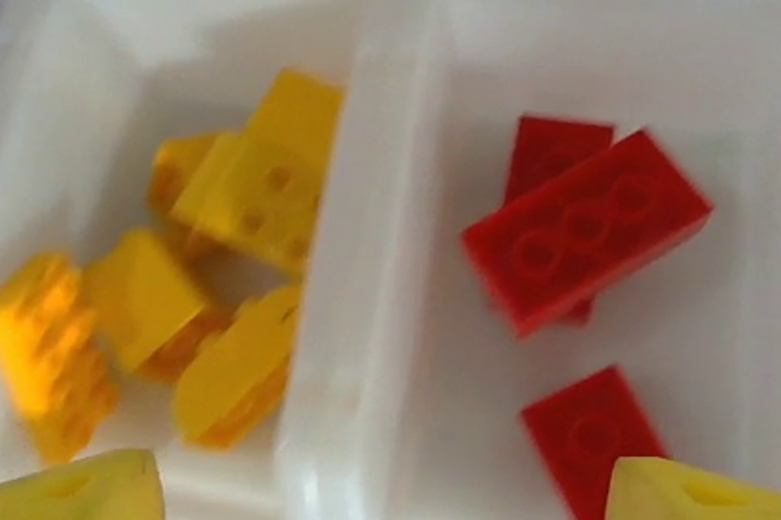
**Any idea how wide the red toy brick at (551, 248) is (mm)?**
34 mm

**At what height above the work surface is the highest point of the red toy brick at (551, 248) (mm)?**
49 mm

